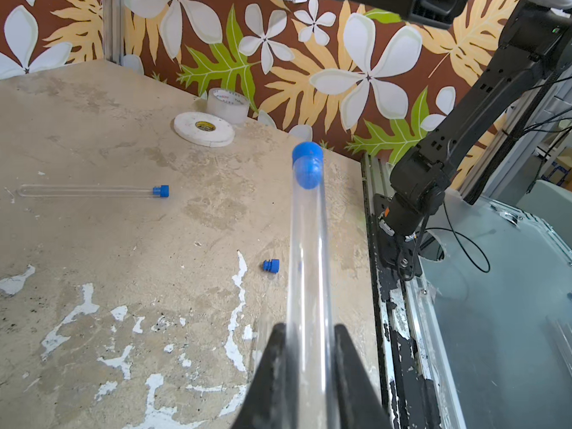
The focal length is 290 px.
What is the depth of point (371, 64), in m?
0.701
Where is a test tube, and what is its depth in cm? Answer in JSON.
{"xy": [311, 409], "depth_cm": 6.3}
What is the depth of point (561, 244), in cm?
79.8
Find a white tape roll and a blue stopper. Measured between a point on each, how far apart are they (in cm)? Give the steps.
White tape roll: at (226, 103), depth ≈ 65.1 cm
Blue stopper: at (308, 155), depth ≈ 13.9 cm
Offset in the image plane ≈ 23.9 cm
Depth offset = 65.1 − 13.9 = 51.2 cm
Distance = √(offset in the image plane² + depth offset²) = √(23.9² + 51.2²) = 56.5 cm
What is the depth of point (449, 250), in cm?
57.1
